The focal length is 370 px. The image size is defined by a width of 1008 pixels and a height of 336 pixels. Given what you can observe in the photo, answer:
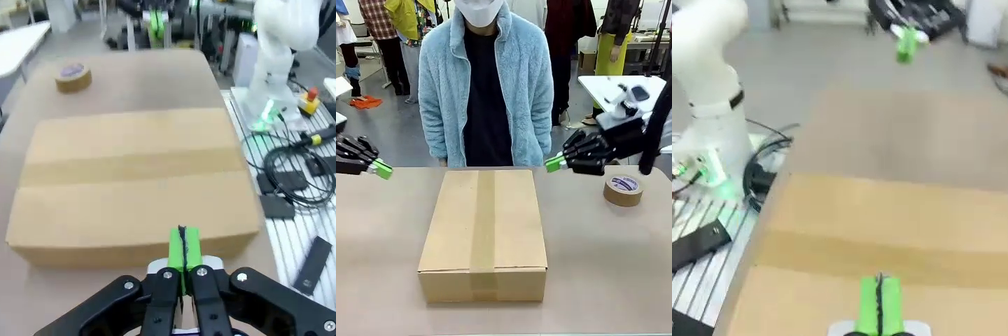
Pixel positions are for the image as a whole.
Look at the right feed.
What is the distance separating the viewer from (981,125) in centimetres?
73.6

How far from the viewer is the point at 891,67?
3049 mm

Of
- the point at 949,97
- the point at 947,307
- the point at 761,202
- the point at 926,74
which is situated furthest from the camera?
the point at 926,74

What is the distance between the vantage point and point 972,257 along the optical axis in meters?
0.351

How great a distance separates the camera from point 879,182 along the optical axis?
1.454 feet

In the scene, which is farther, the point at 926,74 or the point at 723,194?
the point at 926,74

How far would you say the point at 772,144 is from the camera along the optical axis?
0.823 m

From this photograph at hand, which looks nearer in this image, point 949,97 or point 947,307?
point 947,307

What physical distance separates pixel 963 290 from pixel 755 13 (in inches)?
154.72

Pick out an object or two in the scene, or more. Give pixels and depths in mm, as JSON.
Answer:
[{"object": "box", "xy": [930, 272], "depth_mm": 339}]

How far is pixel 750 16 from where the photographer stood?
3.677 m

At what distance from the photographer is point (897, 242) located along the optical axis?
36.8cm

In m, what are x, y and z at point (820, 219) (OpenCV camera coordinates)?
(-0.021, 0.056, 0.393)

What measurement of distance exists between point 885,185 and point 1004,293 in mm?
190

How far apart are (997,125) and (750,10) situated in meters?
3.574

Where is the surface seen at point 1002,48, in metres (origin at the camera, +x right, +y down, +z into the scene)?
(1.770, -1.353, 3.634)

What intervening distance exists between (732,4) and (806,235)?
0.480m

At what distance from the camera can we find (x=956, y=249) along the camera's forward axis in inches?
14.17
